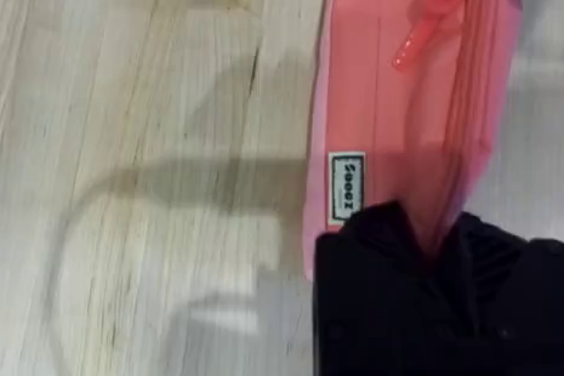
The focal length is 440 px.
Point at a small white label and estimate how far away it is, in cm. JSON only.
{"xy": [346, 163], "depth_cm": 22.1}
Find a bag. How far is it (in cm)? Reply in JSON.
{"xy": [421, 23], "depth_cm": 21.2}
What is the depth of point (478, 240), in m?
0.17
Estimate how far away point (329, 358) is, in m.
0.11
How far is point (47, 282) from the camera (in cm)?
25.0
